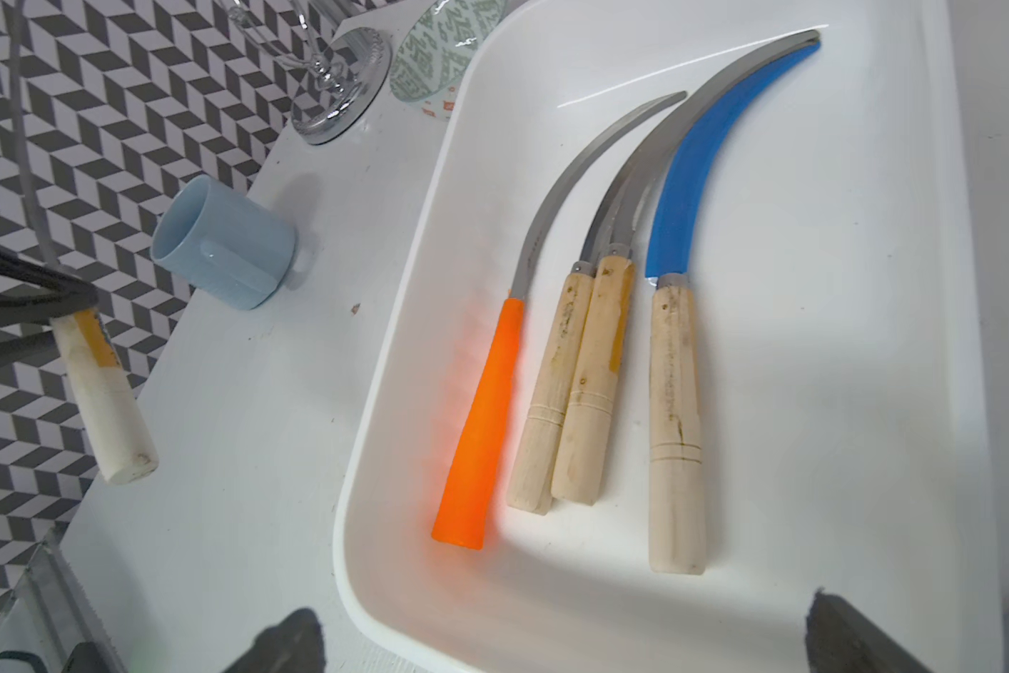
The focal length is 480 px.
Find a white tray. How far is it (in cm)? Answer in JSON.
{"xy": [663, 666], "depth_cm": 18.9}
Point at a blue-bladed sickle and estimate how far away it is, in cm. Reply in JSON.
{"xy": [677, 532], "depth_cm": 19.9}
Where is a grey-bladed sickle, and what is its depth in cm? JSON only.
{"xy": [639, 115], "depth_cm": 31.8}
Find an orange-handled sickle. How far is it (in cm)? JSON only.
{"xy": [467, 493], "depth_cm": 26.1}
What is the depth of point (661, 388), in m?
0.22
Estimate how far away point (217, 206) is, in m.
0.43
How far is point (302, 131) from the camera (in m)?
0.56
